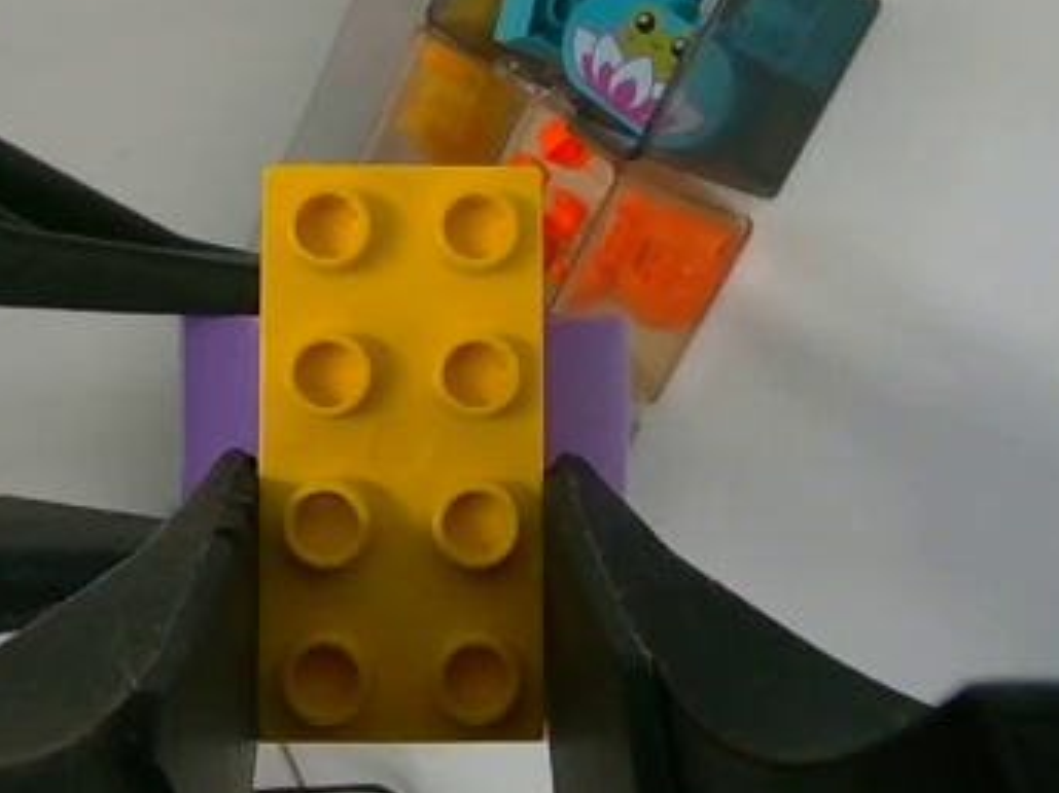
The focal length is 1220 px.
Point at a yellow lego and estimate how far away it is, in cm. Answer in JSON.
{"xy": [402, 269], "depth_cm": 13.6}
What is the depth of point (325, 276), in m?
0.136
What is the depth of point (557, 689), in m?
0.119
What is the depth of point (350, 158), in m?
0.545
